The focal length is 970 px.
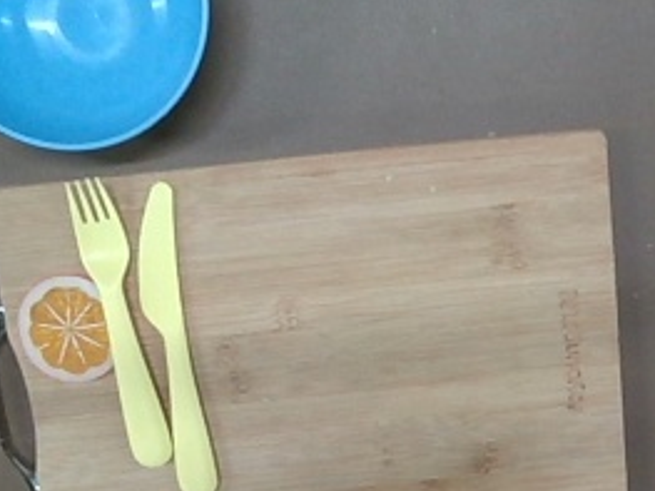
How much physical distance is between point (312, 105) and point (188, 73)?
0.250ft

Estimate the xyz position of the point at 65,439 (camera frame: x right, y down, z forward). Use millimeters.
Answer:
(-142, 108, 545)

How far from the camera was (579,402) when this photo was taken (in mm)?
520

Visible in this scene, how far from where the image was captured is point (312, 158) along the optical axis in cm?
51.7

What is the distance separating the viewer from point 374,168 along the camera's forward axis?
514 millimetres

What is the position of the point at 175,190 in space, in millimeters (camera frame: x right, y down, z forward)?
(-78, -28, 523)

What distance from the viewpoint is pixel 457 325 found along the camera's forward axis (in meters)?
0.520

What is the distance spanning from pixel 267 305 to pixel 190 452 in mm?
93

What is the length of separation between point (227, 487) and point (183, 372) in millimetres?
71

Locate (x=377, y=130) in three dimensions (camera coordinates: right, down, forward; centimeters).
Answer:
(2.8, -6.1, 52.6)

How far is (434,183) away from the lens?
0.512 metres

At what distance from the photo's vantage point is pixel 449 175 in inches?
20.12

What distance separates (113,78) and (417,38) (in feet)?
0.516

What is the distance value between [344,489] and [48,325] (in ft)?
0.601

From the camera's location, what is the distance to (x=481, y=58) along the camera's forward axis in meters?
0.517

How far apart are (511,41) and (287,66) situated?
11.9 centimetres

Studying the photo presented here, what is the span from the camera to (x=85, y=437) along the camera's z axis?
543 mm

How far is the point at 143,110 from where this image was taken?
0.494 metres
